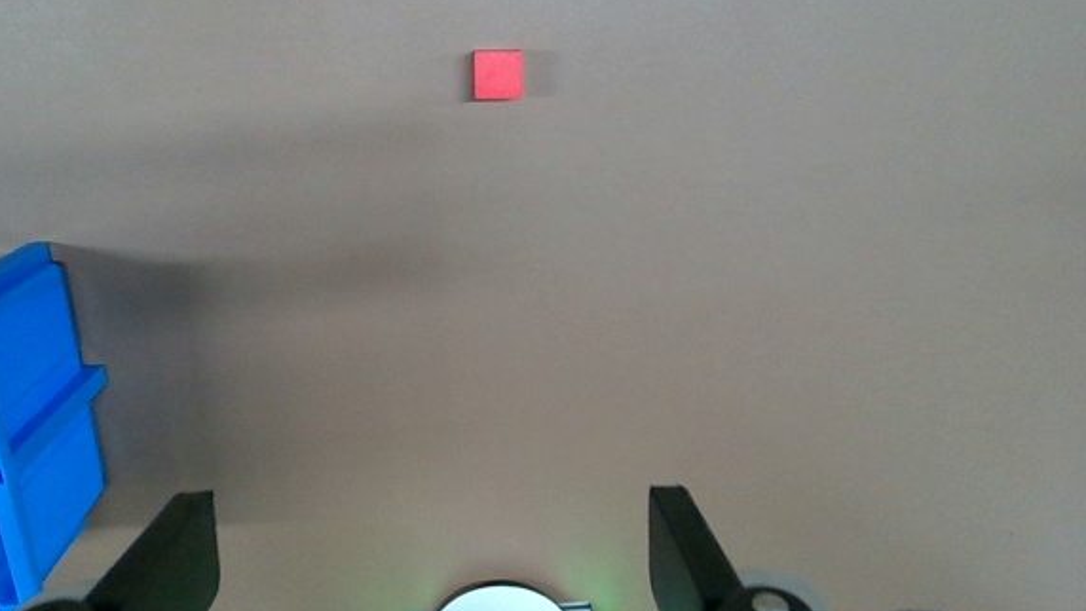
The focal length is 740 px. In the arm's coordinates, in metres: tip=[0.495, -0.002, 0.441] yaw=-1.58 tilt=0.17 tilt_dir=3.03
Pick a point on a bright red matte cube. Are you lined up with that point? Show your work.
Bright red matte cube: pixel (498, 69)
Where the gripper would land: (473, 152)
Offset right in the image ≈ 0.019 m
Offset up in the image ≈ 0.067 m
Image right, in the arm's axes = (cos(yaw), sin(yaw)) = (cos(-1.58), sin(-1.58)) = (-0.009, -1.000)
Image up, in the arm's axes = (-sin(yaw), cos(yaw)) = (1.000, -0.009)
Move = offset right * image right + offset up * image up = 0.019 * (-0.009, -1.000) + 0.067 * (1.000, -0.009) = (0.067, -0.020) m
New position = tip + move = (0.495, -0.002) + (0.067, -0.020) = (0.562, -0.022) m
Length of the move = sqrt(0.067^2 + (-0.020)^2) = 0.070 m
Lined up (within 0.02 m)? 0.070 >= 0.02, so no
